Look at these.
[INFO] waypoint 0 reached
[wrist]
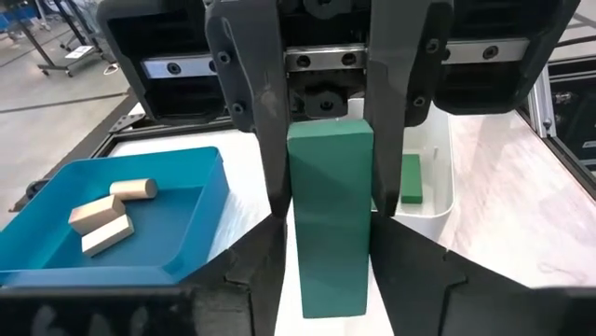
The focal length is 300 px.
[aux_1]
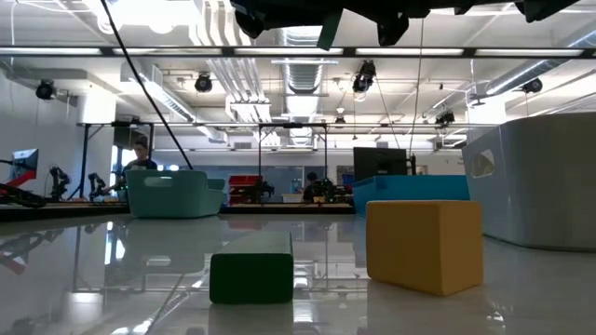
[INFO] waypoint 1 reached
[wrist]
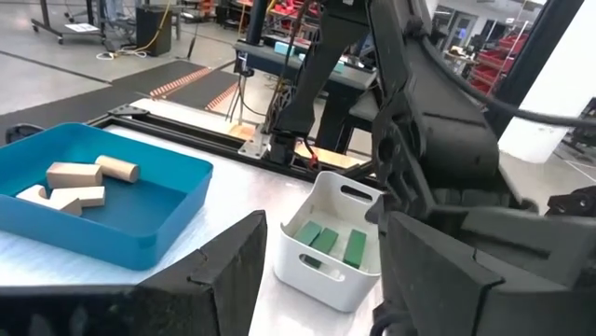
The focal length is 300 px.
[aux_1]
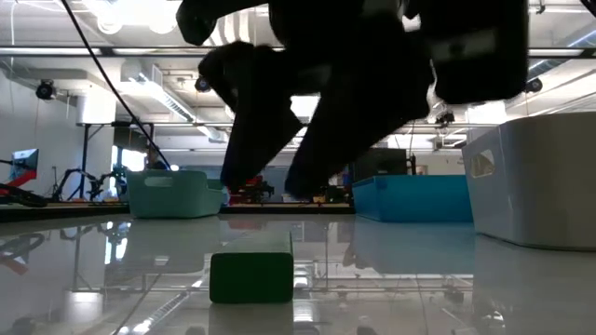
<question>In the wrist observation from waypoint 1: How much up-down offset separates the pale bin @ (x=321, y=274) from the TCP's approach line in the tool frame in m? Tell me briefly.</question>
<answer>That's 0.183 m down, gripper frame.</answer>
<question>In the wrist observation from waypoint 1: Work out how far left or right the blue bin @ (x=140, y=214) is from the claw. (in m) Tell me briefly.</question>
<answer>It's 0.244 m to the left.</answer>
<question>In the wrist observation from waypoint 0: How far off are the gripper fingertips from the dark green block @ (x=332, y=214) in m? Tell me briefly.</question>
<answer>The dark green block @ (x=332, y=214) is 0.011 m away.</answer>
